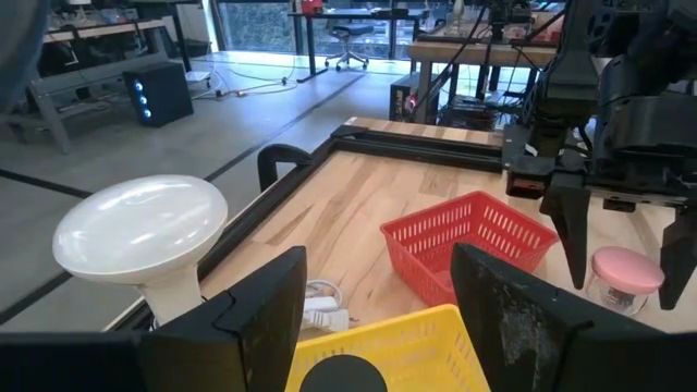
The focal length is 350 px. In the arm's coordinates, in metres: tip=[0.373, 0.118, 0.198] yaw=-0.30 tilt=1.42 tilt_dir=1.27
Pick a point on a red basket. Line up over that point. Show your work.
Red basket: pixel (473, 219)
Where the gripper would land: below the image
Error right in the image ~ 0.138 m
Error up in the image ~ 0.289 m
Image right, in the arm's axes = (cos(yaw), sin(yaw)) = (cos(-0.30), sin(-0.30)) = (0.955, -0.296)
Image up, in the arm's axes = (-sin(yaw), cos(yaw)) = (0.296, 0.955)
Move = error right * image right + error up * image up = 0.138 * (0.955, -0.296) + 0.289 * (0.296, 0.955) = (0.217, 0.235) m
New position = tip + move = (0.373, 0.118) + (0.217, 0.235) = (0.590, 0.353) m
Distance to move = sqrt(0.217**2 + 0.235**2) = 0.320 m
Lined up before the move (within 0.02 m)? 0.320 >= 0.02, so no
